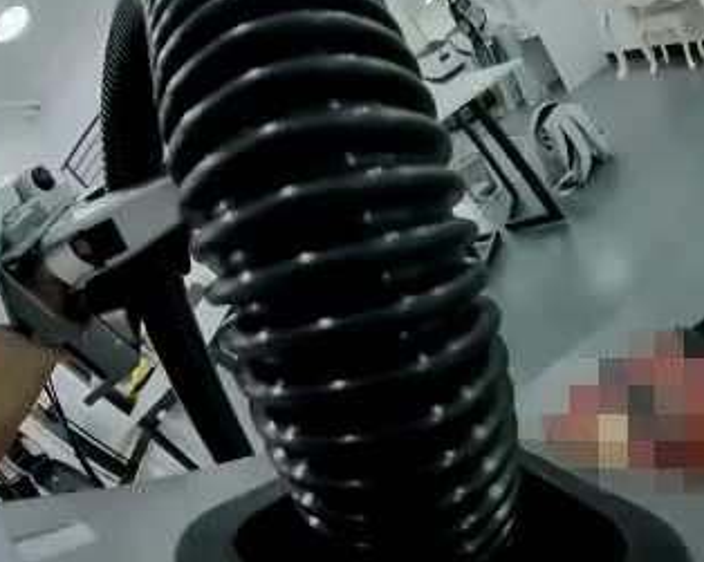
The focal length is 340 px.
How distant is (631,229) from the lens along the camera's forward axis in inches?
40.86

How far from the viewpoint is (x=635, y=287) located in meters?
0.88

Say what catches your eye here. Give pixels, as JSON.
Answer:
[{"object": "hose", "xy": [337, 316]}]

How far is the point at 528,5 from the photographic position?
8.020 feet

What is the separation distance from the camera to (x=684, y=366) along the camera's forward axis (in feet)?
1.06

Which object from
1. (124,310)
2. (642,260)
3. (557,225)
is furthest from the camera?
(557,225)

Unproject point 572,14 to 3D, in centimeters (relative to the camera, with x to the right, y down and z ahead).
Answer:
(184.8, -243.7, 211.6)

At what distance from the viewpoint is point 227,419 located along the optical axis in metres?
0.26

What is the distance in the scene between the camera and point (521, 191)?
5.939ft

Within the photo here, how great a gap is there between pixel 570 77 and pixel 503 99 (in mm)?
870

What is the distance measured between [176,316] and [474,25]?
348.6 cm

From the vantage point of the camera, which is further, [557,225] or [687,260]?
[557,225]

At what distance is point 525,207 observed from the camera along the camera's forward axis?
5.439 ft

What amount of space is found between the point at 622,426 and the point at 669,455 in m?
0.08

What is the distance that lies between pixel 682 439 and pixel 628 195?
52.05 inches

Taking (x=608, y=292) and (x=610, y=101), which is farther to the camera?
(x=610, y=101)

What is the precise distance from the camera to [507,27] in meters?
2.49

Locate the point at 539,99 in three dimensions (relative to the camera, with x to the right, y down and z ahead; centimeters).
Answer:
(180.2, -184.9, 279.1)
